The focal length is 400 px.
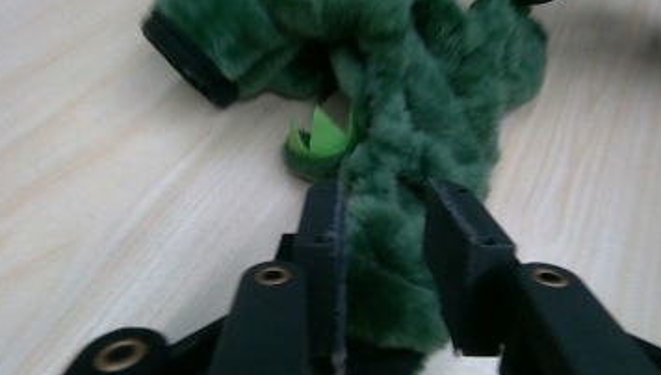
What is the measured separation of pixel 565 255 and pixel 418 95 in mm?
100

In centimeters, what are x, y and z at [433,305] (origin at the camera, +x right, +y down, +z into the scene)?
(3.1, 3.5, 11.8)

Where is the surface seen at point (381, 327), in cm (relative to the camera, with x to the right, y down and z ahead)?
(1.6, 4.3, 12.2)

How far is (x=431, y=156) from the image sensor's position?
5.99 inches

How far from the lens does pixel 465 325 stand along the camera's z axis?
7.8 cm

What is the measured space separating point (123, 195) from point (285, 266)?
0.394 feet

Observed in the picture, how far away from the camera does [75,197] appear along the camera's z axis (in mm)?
164

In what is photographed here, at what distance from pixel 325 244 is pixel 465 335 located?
3.3cm

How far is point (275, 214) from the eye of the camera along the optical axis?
17.0 centimetres

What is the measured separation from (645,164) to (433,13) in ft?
0.49

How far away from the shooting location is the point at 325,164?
0.17 metres

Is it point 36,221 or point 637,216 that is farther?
point 637,216

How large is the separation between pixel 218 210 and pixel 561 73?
21.9 centimetres

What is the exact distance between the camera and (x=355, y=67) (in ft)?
0.55

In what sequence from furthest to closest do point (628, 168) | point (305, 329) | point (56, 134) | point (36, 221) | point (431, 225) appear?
point (628, 168), point (56, 134), point (36, 221), point (431, 225), point (305, 329)

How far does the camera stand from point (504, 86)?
0.19m

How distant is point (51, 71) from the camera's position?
0.639 feet

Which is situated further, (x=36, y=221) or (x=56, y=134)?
(x=56, y=134)

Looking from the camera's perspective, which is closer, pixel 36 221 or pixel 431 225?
pixel 431 225

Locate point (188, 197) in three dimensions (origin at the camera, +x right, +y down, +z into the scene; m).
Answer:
(-0.058, 0.004, 0.170)

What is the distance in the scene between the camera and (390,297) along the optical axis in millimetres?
113

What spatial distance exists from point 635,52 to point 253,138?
0.27 meters

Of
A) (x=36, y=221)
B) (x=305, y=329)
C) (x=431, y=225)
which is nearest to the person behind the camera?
(x=305, y=329)
